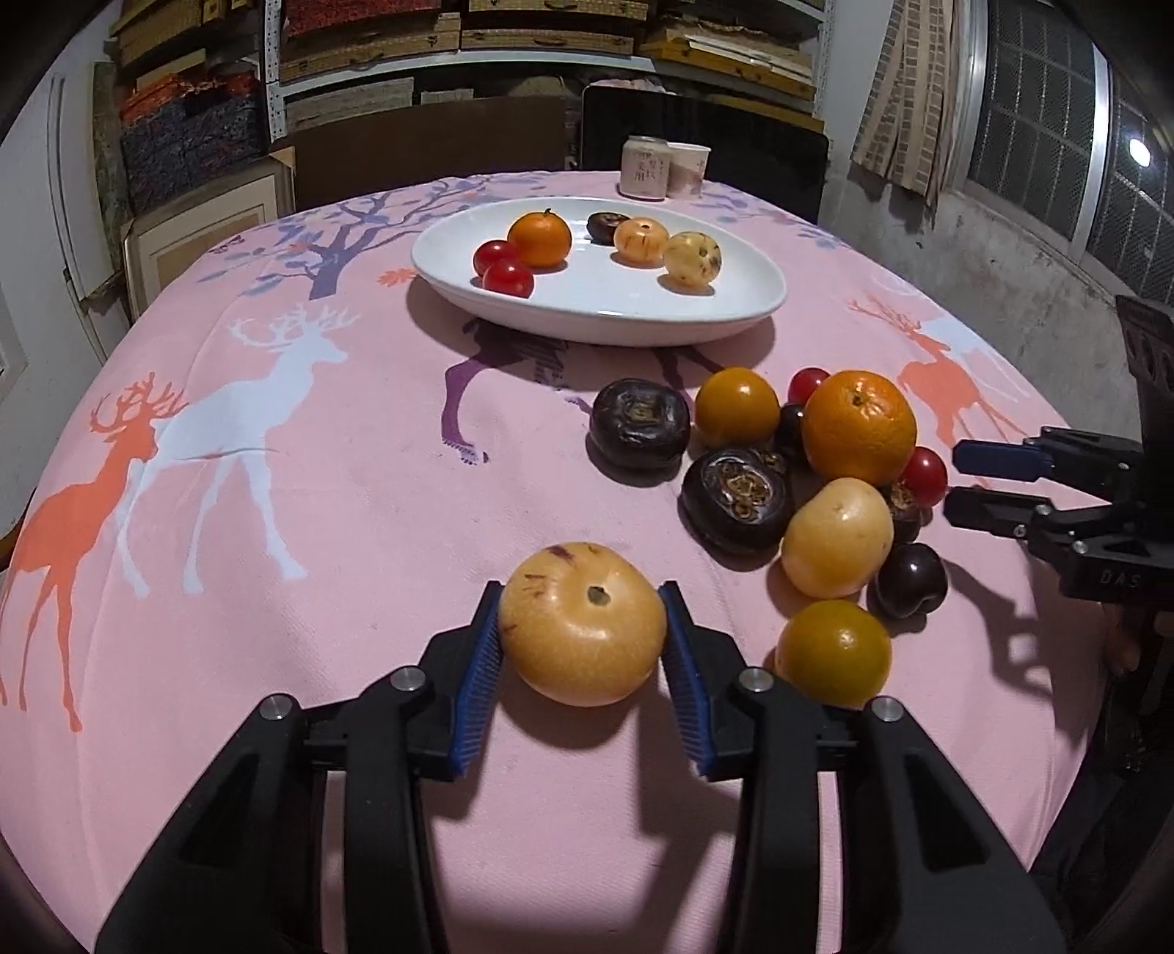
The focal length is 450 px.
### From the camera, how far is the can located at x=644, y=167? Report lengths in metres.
About 0.482 metres

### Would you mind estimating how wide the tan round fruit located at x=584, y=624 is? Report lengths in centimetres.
About 4.0 centimetres

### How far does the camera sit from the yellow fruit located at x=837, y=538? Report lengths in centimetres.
About 12.3 centimetres

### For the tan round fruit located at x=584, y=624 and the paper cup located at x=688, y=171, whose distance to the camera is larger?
The paper cup

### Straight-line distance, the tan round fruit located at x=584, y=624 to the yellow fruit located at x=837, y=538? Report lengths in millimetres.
About 84 millimetres

